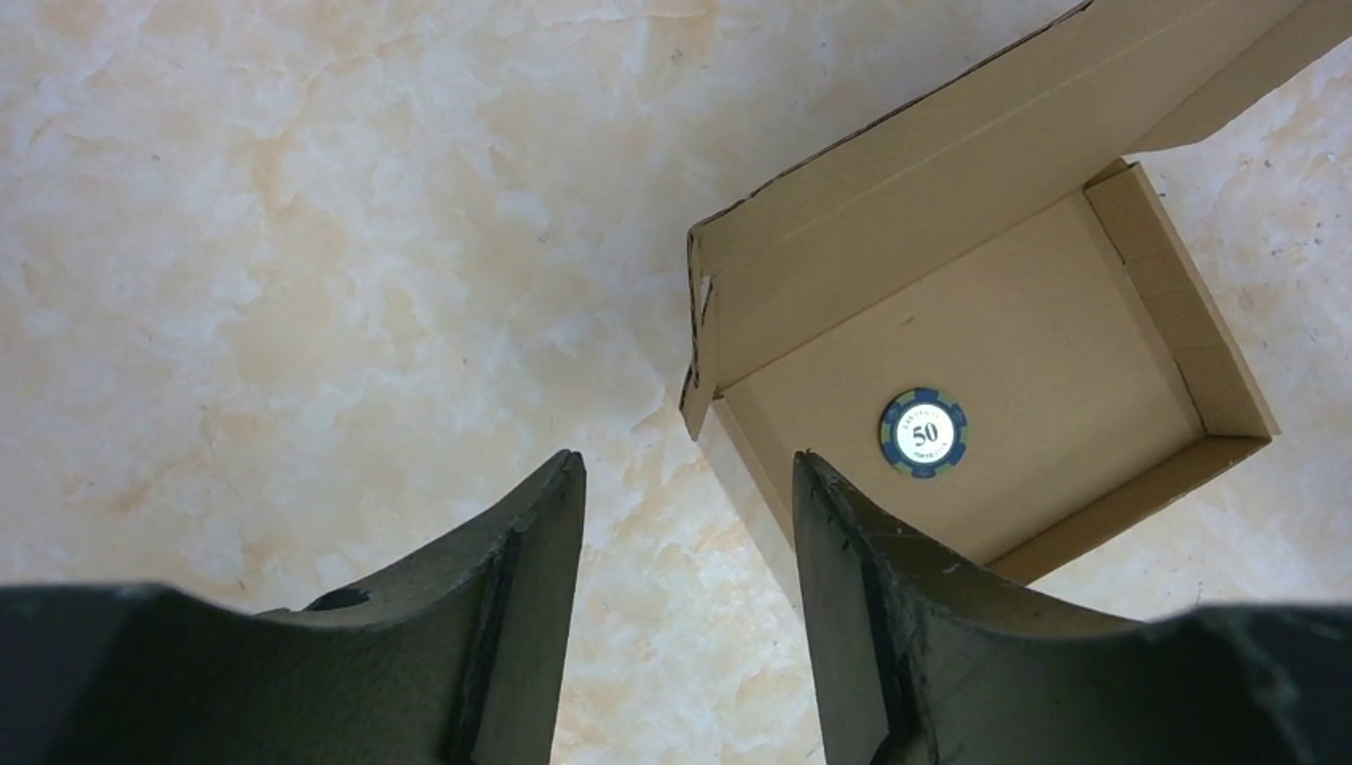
Operator: Give the depth of the plain brown corrugated-cardboard box at (1035, 290) relative to the camera.
Robot: It's about 0.311 metres away.
Operator: Is the poker chip at (922, 431) small enough across to fit a 0.016 metres opening?
Robot: No.
Operator: Give me the range from the camera to the poker chip at (922, 431).
Robot: It's roughly 0.306 metres from the lens.
